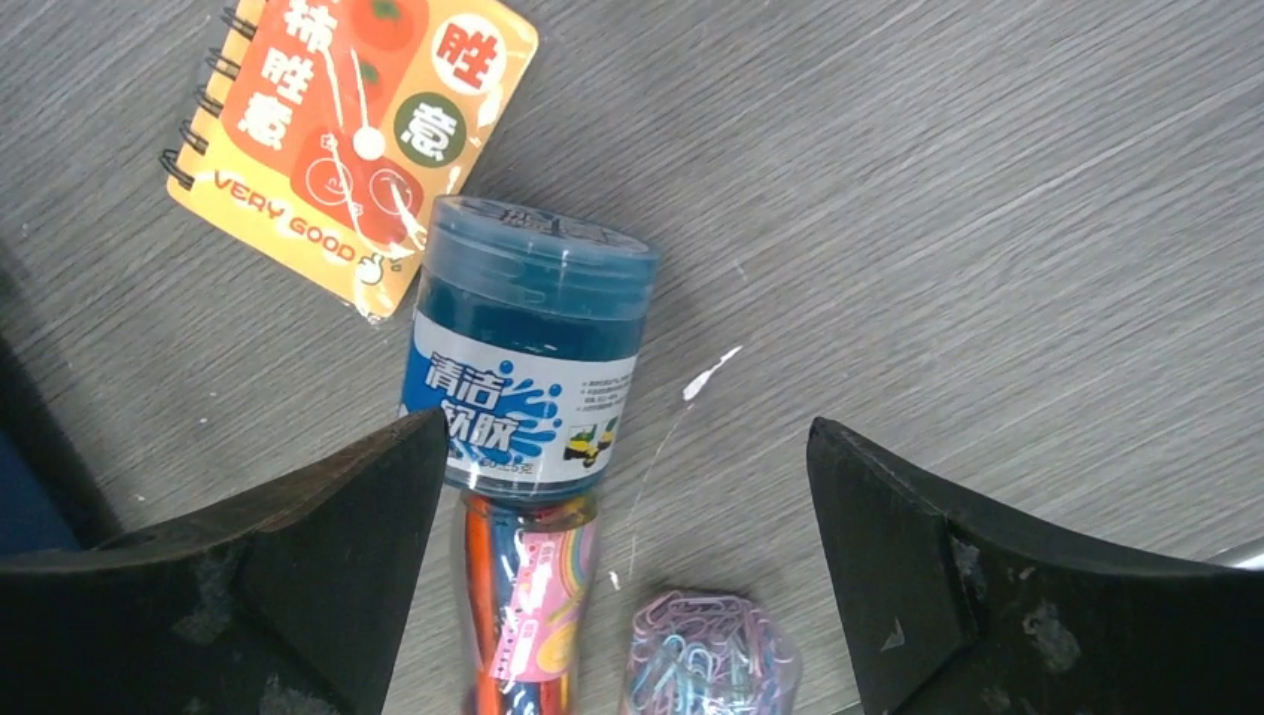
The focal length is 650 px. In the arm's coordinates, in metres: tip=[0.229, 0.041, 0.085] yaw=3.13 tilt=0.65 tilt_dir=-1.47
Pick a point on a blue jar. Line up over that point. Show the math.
Blue jar: at (528, 350)
Where the gripper would land: (646, 357)
Gap right in the image ≈ -0.025 m
Gap up in the image ≈ 0.017 m
Image right, in the arm's axes = (cos(yaw), sin(yaw)) = (cos(3.13), sin(3.13)) = (-1.000, 0.012)
Image up, in the arm's axes = (-sin(yaw), cos(yaw)) = (-0.012, -1.000)
Move = gap right × image right + gap up × image up = -0.025 × (-1.000, 0.012) + 0.017 × (-0.012, -1.000) = (0.025, -0.017) m
New position = tip + move = (0.229, 0.041) + (0.025, -0.017) = (0.254, 0.024) m
Length of the move = √(0.025² + (-0.017)²) = 0.030 m
Lined up already (within 0.02 m)? 0.030 ≥ 0.02, so no
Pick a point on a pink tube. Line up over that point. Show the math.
Pink tube: at (522, 611)
Where the gripper would land: (646, 357)
Gap right in the image ≈ -0.035 m
Gap up in the image ≈ -0.072 m
Image right, in the arm's axes = (cos(yaw), sin(yaw)) = (cos(3.13), sin(3.13)) = (-1.000, 0.012)
Image up, in the arm's axes = (-sin(yaw), cos(yaw)) = (-0.012, -1.000)
Move = gap right × image right + gap up × image up = -0.035 × (-1.000, 0.012) + (-0.072) × (-0.012, -1.000) = (0.036, 0.072) m
New position = tip + move = (0.229, 0.041) + (0.036, 0.072) = (0.265, 0.113) m
Length of the move = √(0.036² + 0.072²) = 0.080 m
Lined up already (within 0.02 m)? 0.080 ≥ 0.02, so no
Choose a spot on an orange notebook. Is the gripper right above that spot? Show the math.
Orange notebook: at (351, 134)
Where the gripper would land: (646, 357)
Gap right in the image ≈ -0.091 m
Gap up in the image ≈ 0.073 m
Image right, in the arm's axes = (cos(yaw), sin(yaw)) = (cos(3.13), sin(3.13)) = (-1.000, 0.012)
Image up, in the arm's axes = (-sin(yaw), cos(yaw)) = (-0.012, -1.000)
Move = gap right × image right + gap up × image up = -0.091 × (-1.000, 0.012) + 0.073 × (-0.012, -1.000) = (0.090, -0.074) m
New position = tip + move = (0.229, 0.041) + (0.090, -0.074) = (0.319, -0.033) m
Length of the move = √(0.090² + (-0.074)²) = 0.117 m
Lined up (within 0.02 m)? 0.117 ≥ 0.02, so no
